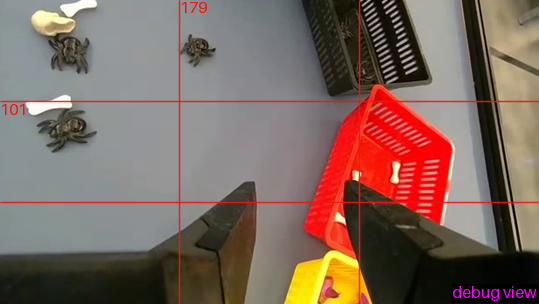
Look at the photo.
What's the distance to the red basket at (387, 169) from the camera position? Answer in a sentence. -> Looking through the camera, the red basket at (387, 169) is about 31.4 centimetres away.
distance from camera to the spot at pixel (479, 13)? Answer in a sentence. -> Seen from the camera, the spot at pixel (479, 13) lies at a depth of 45.6 centimetres.
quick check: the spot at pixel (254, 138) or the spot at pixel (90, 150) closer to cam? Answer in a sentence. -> In the comparison between the spot at pixel (254, 138) and the spot at pixel (90, 150), the closer to the camera is the spot at pixel (90, 150).
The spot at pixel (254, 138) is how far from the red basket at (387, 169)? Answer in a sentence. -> The red basket at (387, 169) and the spot at pixel (254, 138) sit about 15.8 centimetres from each other.
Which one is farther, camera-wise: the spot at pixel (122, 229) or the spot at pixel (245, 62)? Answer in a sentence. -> Comparing the spot at pixel (122, 229) with the spot at pixel (245, 62), the object at greater depth is the spot at pixel (245, 62).
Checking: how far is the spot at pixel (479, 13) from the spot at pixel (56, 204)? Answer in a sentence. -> The spot at pixel (479, 13) and the spot at pixel (56, 204) sit about 61.5 centimetres from each other.
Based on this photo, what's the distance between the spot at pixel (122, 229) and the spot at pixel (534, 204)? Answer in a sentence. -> A straight line from the spot at pixel (122, 229) to the spot at pixel (534, 204) would be 255.0 centimetres long.
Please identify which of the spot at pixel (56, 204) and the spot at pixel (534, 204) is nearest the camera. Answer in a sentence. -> Between the spot at pixel (534, 204) and the spot at pixel (56, 204), the nearer to the camera turns out to be the spot at pixel (56, 204).
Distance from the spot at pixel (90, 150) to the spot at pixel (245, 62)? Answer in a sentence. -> The distance from the spot at pixel (245, 62) to the spot at pixel (90, 150) is 15.2 centimetres.
